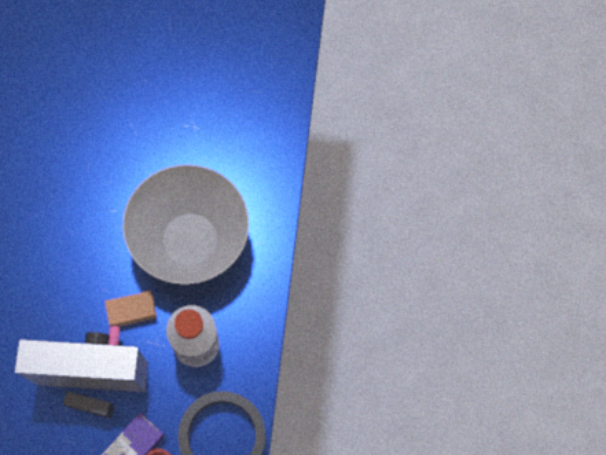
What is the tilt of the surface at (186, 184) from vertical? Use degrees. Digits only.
32
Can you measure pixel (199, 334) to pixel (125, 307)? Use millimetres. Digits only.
134
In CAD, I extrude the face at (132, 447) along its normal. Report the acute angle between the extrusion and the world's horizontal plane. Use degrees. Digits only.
90
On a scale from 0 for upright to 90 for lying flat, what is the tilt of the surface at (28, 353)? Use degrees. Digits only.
90
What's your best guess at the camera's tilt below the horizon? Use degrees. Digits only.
71
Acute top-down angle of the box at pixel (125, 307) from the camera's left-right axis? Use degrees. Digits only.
14
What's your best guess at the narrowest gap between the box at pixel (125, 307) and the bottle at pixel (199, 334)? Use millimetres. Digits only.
29
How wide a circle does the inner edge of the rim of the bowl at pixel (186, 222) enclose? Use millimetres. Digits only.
141
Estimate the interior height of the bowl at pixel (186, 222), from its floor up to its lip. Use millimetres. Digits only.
61
